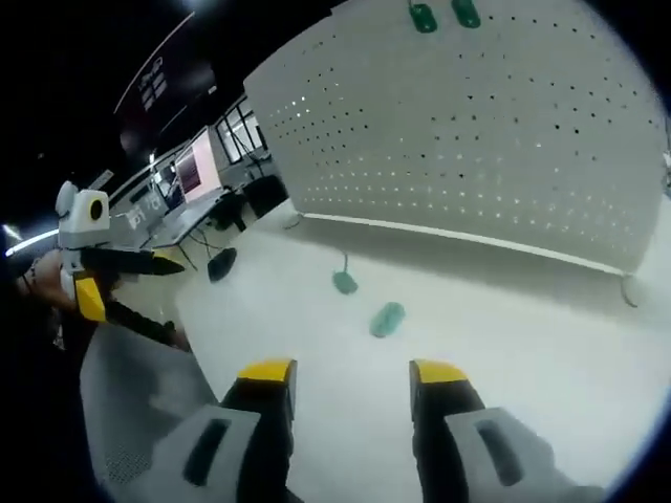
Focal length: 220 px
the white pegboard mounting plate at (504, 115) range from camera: 16 centimetres
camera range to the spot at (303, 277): 35 centimetres
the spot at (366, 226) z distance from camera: 41 centimetres
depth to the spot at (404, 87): 21 centimetres
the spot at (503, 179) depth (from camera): 21 centimetres
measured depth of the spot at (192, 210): 67 centimetres
